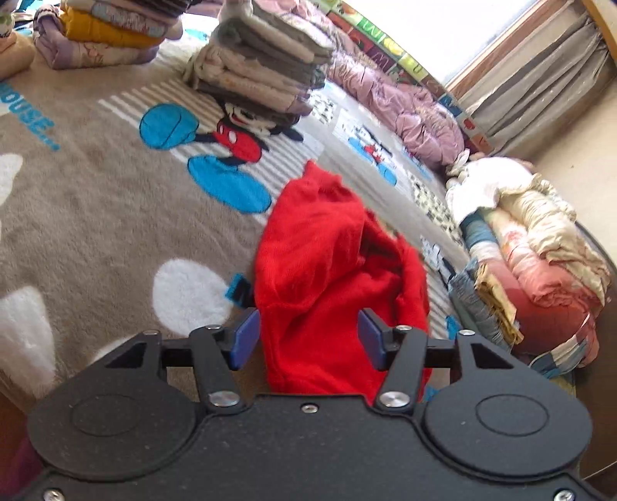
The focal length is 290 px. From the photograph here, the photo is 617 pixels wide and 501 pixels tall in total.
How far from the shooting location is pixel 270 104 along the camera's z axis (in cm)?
47.7

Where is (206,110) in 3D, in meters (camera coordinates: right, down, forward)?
(-0.163, -0.218, 0.396)

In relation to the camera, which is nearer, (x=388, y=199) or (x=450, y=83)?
(x=388, y=199)

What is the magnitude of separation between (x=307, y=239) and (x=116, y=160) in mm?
217

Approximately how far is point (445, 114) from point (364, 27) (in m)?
0.700

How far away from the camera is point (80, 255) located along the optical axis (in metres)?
0.170

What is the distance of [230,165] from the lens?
0.348 m

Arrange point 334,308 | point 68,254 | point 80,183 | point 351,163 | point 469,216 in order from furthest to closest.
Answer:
1. point 469,216
2. point 351,163
3. point 334,308
4. point 80,183
5. point 68,254

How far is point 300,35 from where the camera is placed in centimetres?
41.2

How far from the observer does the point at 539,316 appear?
1.995ft

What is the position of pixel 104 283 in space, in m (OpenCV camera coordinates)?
(-0.155, 0.027, 0.176)

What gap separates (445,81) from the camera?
148.8cm

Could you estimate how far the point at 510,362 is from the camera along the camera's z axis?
0.070m

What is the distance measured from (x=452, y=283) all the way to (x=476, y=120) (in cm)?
152.8

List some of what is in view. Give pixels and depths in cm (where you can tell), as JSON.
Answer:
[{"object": "plush Mickey-print blanket", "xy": [96, 200], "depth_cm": 20.2}, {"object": "red garment", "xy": [328, 270]}]

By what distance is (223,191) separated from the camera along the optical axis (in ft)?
1.031

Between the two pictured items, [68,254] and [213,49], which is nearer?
[68,254]

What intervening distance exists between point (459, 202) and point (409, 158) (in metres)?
0.297
